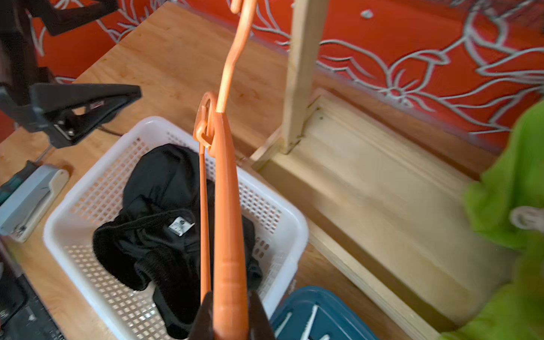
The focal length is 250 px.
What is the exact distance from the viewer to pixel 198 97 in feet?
1.95

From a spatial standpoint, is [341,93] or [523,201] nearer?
[523,201]

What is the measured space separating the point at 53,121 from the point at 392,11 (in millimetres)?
552

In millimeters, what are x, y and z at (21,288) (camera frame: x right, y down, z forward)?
(-466, 208, 404)

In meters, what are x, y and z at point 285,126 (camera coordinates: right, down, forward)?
(0.020, -0.072, 0.453)

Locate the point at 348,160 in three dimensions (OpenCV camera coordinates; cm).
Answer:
(14.6, -1.9, 52.6)

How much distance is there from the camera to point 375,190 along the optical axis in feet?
1.65

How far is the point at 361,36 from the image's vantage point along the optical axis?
0.55 meters

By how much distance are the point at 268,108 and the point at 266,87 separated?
2.41 inches

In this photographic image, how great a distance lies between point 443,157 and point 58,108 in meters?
0.62

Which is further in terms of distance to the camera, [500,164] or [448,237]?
[448,237]

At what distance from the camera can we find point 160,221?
15.43 inches

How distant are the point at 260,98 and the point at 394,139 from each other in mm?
287

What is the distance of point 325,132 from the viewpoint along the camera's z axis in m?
0.55

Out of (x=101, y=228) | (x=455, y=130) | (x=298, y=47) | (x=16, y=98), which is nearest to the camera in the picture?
(x=16, y=98)

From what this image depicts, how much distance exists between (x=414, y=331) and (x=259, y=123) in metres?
0.42

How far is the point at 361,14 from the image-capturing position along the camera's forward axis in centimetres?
52.0

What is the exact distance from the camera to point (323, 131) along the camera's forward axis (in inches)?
21.76

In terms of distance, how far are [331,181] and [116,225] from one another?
397mm

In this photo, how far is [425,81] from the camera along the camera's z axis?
55.3 cm

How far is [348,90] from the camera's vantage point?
0.62 m

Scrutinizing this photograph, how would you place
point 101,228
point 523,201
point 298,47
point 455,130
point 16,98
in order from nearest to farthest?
1. point 16,98
2. point 298,47
3. point 101,228
4. point 523,201
5. point 455,130

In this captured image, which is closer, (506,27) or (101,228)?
(101,228)
